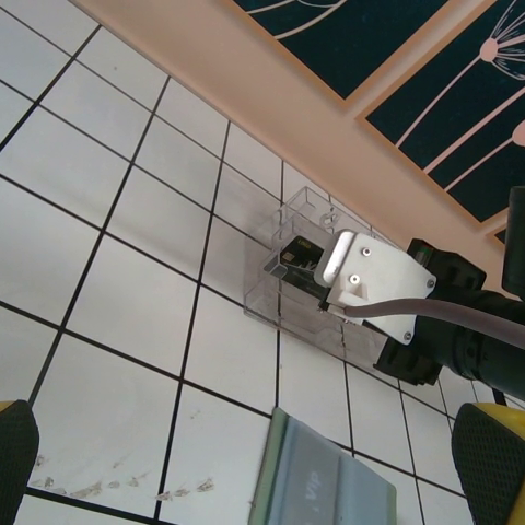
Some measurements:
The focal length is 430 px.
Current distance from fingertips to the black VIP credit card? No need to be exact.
34 cm.
